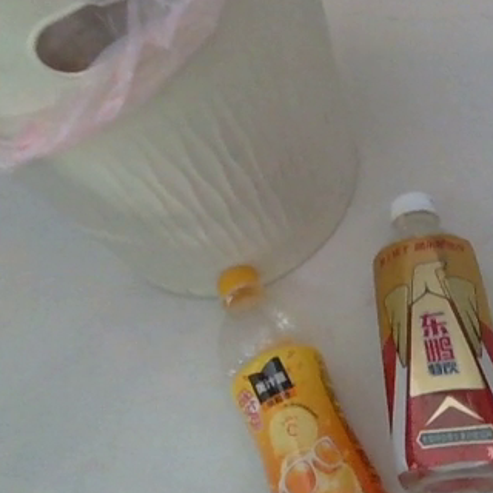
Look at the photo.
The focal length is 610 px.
To slide the red-labelled bottle seen at column 442, row 368 toward the centre of the photo, which side of it should you push on, right or left?

right

Which of the red-labelled bottle seen at column 442, row 368 or the orange-labelled bottle seen at column 315, row 461 would come nearer the other if slid leftward in the camera's view?

the red-labelled bottle

Starting from the centre of the picture, which direction leads toward the pinkish bag seen at column 153, row 14, right or left?

left

